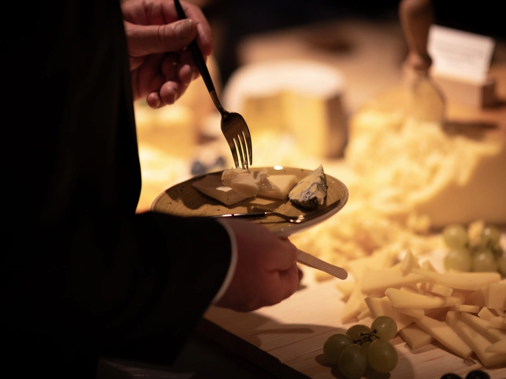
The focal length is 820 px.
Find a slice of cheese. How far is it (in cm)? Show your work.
Pixel: (461, 279)
Endpoints: (412, 272), (498, 281)
Apparent span = sqrt((498 - 412)^2 + (281 - 272)^2) = 86 px
Physical span: about 8.8 cm
Distance from the camera = focal length * physical span / apparent span = 820 * 8.8 / 86 = 83.9 cm
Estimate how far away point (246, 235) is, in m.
0.68
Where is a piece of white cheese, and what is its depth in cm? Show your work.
Pixel: (419, 300)
Endpoints: (384, 294), (461, 303)
Apparent span = sqrt((461 - 384)^2 + (303 - 294)^2) = 78 px
Physical span: about 7.5 cm
Distance from the camera = focal length * physical span / apparent span = 820 * 7.5 / 78 = 78.8 cm
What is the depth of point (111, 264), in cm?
63.5
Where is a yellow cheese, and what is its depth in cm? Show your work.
Pixel: (291, 102)
Endpoints: (229, 78), (345, 125)
Apparent span = sqrt((345 - 229)^2 + (125 - 78)^2) = 125 px
Physical span: about 22.1 cm
Distance from the camera = focal length * physical span / apparent span = 820 * 22.1 / 125 = 145.0 cm
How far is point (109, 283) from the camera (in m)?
0.63
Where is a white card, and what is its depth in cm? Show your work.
Pixel: (460, 54)
Endpoints: (427, 41), (489, 66)
Apparent span = sqrt((489 - 427)^2 + (66 - 41)^2) = 67 px
Physical span: about 9.4 cm
Distance from the camera = focal length * physical span / apparent span = 820 * 9.4 / 67 = 115.0 cm
